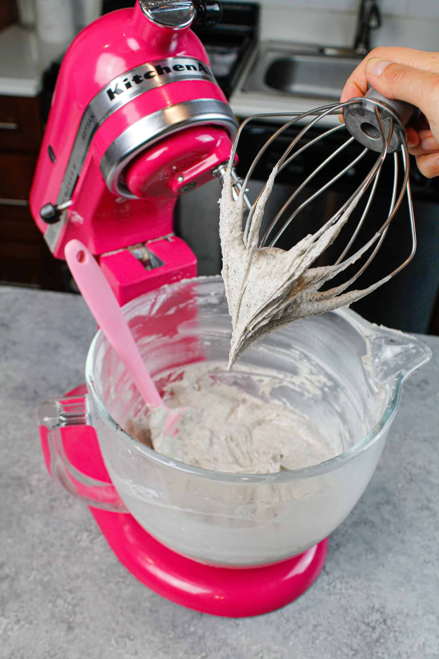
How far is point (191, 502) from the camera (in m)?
0.592
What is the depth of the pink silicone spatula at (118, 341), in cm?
60.3
